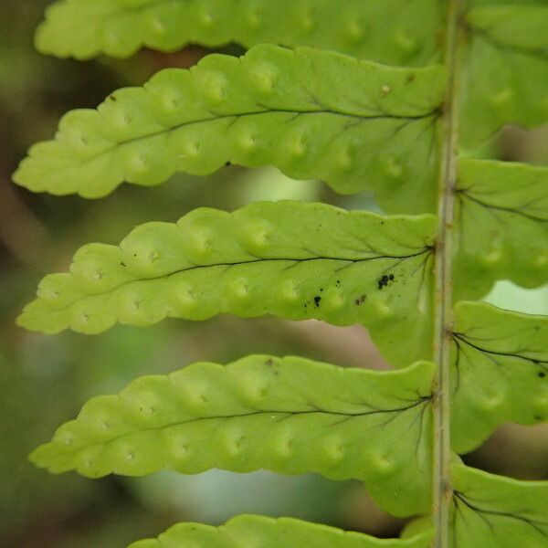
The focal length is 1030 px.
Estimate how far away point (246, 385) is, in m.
0.073
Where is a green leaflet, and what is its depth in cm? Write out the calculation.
Position in the image: (258, 126)
Edges: (32, 148), (437, 115)
Size in pixels = sqrt((437 - 32)^2 + (148 - 115)^2) = 406 px
Physical size: about 3.0 cm
Distance = focal length * physical size / size in pixels = 1030 * 3.0 / 406 = 7.6 cm
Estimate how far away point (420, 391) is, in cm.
7.4
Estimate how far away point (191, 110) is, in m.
0.075
